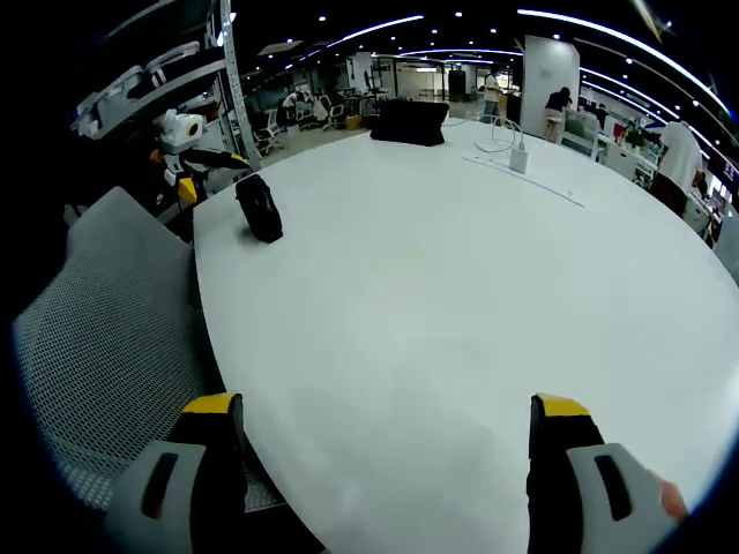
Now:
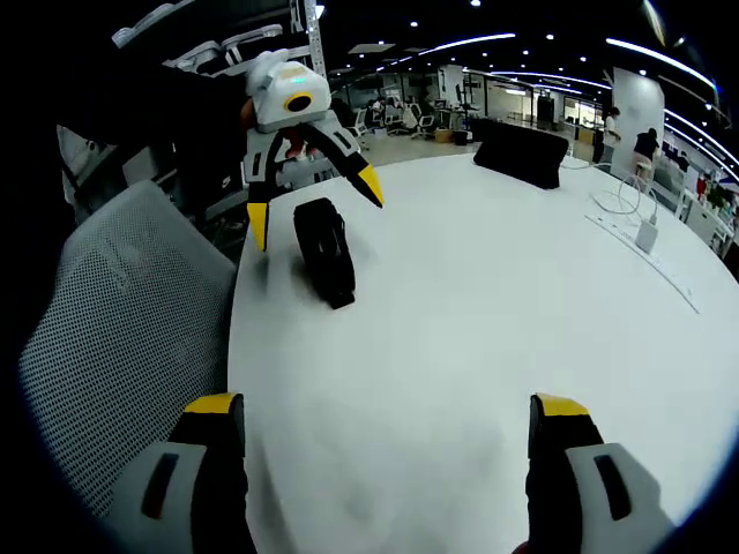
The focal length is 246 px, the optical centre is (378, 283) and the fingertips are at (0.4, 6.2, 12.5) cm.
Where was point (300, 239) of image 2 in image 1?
[242, 203]
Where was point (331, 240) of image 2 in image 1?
[262, 196]
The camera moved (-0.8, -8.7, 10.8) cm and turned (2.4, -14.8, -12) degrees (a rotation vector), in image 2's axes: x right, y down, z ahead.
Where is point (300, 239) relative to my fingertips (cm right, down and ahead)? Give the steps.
Same point in image 1: (242, 203)
Lens distortion: too large to triangulate
Depth ≈ 22.6 cm
Right of the camera ≈ -7.5 cm
Down from the camera ≈ -4.3 cm
From the fingertips = (right, down, depth) - fingertips = (-7.5, -4.3, 22.6) - (0.4, 6.2, 12.5) = (-7.9, -10.5, 10.1) cm
If I closed now, would that point be between the fingertips? no
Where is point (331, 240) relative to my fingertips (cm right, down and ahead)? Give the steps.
Same point in image 1: (262, 196)
Lens distortion: too large to triangulate
Depth ≈ 21.8 cm
Right of the camera = (x - centre x) × depth / focal length = (331 - 378) × 21.8 / 246 = -4.2 cm
Down from the camera = (y - centre y) × depth / focal length = (240 - 283) × 21.8 / 246 = -3.8 cm
From the fingertips = (right, down, depth) - fingertips = (-4.2, -3.8, 21.8) - (0.4, 6.2, 12.5) = (-4.6, -10.0, 9.3) cm
If I closed now, would that point be between the fingertips? no
